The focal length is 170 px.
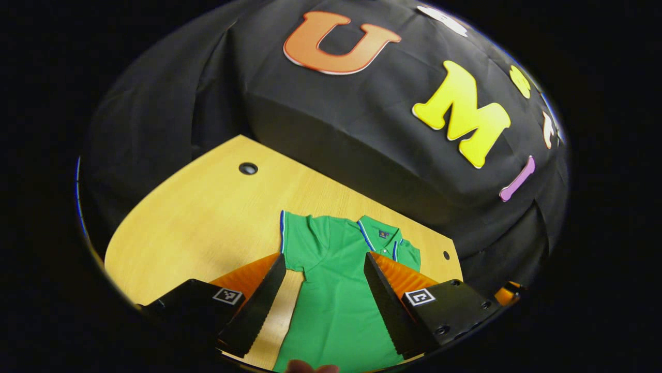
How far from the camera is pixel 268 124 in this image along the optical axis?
0.445 m

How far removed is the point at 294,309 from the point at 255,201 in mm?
280

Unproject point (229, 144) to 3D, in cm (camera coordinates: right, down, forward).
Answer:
(-33.8, -17.4, 47.1)

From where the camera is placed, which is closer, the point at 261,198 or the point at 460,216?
the point at 261,198

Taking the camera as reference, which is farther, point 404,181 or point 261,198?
point 404,181

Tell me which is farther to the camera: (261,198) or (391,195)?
(391,195)

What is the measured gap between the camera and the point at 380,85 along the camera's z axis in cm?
32.5

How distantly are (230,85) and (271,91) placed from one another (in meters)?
0.157

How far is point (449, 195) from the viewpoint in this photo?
50.4 centimetres

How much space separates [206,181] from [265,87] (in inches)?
12.88

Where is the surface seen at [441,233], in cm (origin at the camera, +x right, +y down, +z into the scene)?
(55.3, 24.8, 65.3)

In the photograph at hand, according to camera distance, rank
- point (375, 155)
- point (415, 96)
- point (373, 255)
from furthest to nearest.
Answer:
point (375, 155) → point (415, 96) → point (373, 255)

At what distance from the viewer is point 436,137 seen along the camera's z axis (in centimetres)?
38.2

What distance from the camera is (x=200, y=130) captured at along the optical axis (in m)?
0.467

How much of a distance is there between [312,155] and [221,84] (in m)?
0.424

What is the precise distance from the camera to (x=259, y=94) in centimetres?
37.0

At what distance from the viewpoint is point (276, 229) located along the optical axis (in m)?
0.339

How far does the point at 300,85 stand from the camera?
35.2 cm

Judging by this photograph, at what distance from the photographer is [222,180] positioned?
14.13 inches

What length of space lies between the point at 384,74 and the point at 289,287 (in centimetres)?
57.0

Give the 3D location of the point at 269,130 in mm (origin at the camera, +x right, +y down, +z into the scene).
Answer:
(-187, -208, 464)

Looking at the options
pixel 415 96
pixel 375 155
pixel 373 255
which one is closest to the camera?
pixel 373 255

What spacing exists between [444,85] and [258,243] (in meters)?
0.626
